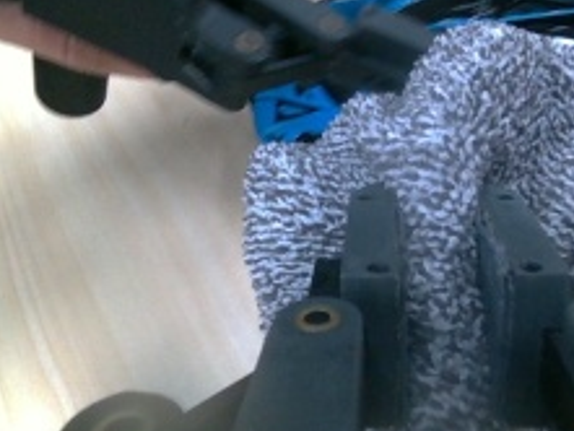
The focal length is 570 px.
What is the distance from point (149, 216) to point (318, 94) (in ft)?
0.281

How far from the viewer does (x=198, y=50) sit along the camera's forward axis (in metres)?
0.124

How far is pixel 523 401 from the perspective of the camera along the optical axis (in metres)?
0.069

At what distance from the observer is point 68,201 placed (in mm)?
254

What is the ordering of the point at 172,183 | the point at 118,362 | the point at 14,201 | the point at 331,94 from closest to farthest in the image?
the point at 331,94 → the point at 118,362 → the point at 172,183 → the point at 14,201

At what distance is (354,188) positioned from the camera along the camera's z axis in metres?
0.092

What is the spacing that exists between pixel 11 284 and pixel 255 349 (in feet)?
0.383

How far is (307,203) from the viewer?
0.096 m

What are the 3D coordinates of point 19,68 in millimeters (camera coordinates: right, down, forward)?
(-135, -76, 313)

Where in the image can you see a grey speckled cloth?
(455, 144)

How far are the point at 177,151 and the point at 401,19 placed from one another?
0.127 m

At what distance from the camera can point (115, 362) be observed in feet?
0.683

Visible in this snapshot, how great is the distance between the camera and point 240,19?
0.122 m

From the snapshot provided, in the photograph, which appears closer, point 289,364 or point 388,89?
point 289,364

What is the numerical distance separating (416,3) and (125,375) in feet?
0.516

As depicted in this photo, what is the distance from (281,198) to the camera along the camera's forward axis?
9.8 centimetres

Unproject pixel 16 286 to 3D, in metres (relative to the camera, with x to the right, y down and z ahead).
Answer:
(-0.105, 0.028, 0.245)

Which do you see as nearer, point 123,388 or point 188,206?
point 123,388
